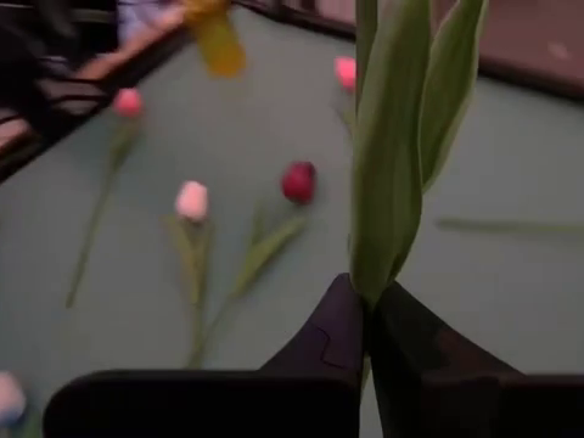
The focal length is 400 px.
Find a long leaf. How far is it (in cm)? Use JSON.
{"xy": [265, 250], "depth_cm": 37.8}
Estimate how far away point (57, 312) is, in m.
0.409
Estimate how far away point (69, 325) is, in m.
0.396
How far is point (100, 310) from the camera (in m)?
0.398
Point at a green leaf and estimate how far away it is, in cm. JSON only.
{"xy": [394, 223], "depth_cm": 9.1}
